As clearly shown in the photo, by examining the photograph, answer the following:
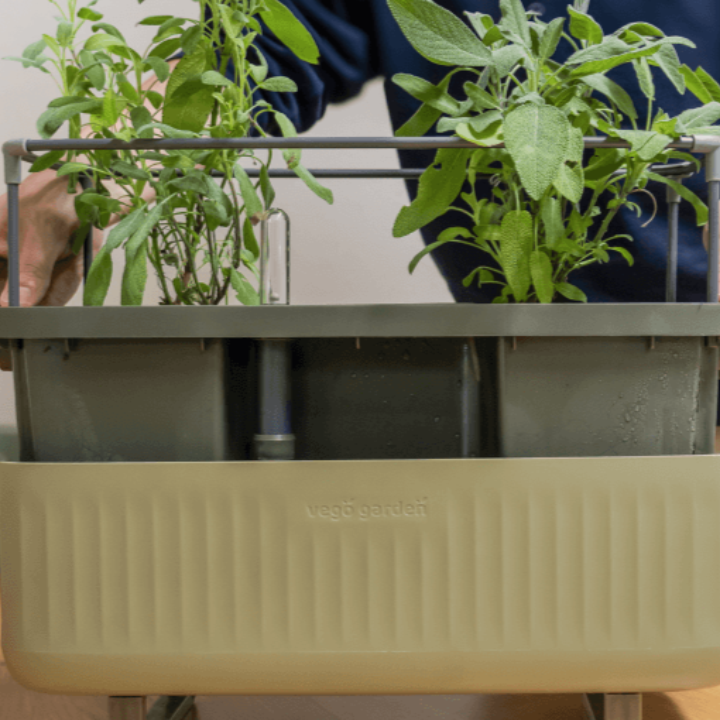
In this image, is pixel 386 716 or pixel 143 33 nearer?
pixel 386 716

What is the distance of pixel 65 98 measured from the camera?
1.68 feet

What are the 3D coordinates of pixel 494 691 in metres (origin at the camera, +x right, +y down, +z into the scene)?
(0.09, 0.22, 0.46)

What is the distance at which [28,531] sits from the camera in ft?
1.55

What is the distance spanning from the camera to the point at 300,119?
0.87m

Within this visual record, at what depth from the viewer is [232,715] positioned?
1.90 ft

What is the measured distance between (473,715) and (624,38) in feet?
1.80

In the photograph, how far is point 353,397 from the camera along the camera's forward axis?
502mm

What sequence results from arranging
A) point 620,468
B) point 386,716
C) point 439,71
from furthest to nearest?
point 439,71, point 386,716, point 620,468

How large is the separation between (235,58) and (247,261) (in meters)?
0.16

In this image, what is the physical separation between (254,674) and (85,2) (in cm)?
83

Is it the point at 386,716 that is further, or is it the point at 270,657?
the point at 386,716

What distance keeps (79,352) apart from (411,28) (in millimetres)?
307

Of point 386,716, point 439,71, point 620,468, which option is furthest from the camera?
point 439,71

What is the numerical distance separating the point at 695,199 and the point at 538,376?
0.69 feet

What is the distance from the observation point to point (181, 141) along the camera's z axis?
0.47m

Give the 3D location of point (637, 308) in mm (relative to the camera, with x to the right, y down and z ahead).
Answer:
(179, -33, 451)

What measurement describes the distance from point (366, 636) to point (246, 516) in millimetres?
111

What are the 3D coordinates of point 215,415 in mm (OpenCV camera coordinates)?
(-97, 37, 478)

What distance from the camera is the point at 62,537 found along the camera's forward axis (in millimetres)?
472

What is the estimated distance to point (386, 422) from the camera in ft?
1.65

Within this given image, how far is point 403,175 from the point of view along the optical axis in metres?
0.68

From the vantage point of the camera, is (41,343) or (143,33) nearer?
(41,343)
